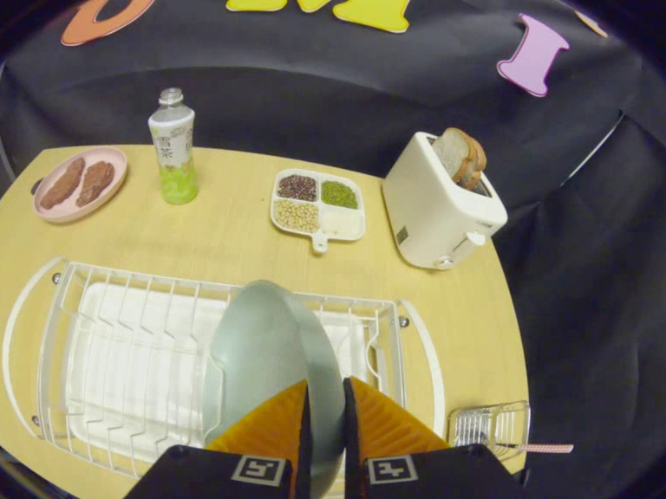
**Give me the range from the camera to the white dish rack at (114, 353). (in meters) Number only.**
0.241

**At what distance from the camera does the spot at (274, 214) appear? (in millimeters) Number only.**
458

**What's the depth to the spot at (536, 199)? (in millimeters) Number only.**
752

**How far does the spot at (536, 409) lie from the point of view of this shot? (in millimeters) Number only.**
531

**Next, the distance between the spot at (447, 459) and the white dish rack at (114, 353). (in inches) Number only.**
14.4

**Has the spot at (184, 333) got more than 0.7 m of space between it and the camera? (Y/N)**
N

